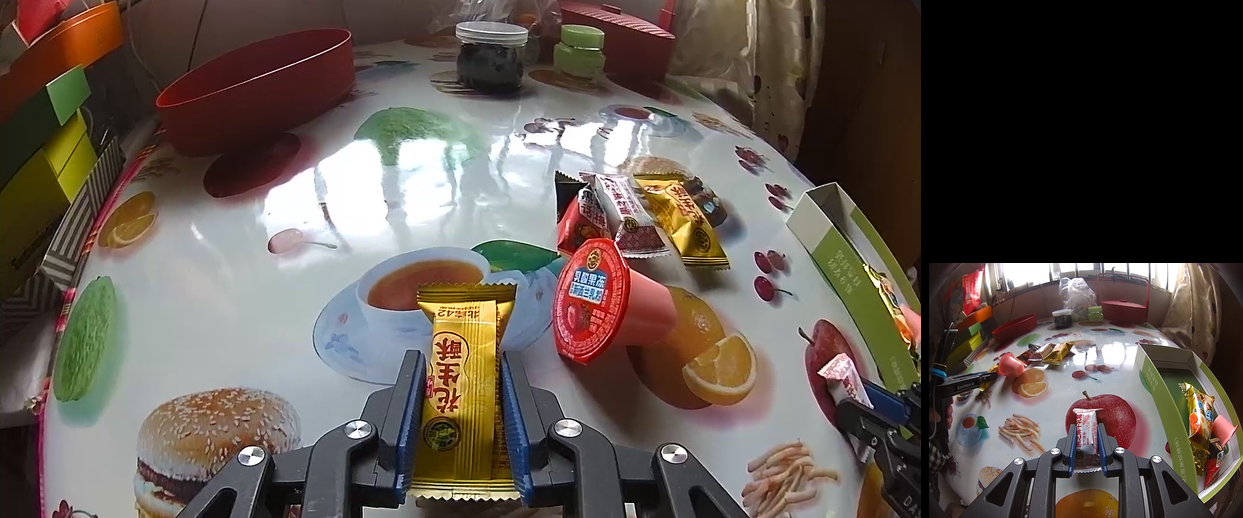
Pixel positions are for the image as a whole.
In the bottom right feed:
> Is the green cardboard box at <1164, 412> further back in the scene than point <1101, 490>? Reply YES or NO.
YES
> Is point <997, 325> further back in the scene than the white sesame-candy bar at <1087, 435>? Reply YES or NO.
YES
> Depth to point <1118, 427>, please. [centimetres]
roughly 12.9 cm
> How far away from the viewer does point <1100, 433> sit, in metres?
roughly 0.104 m
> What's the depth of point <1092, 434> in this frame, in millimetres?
roughly 108 mm
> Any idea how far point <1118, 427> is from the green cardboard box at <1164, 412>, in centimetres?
roughly 5.9 cm
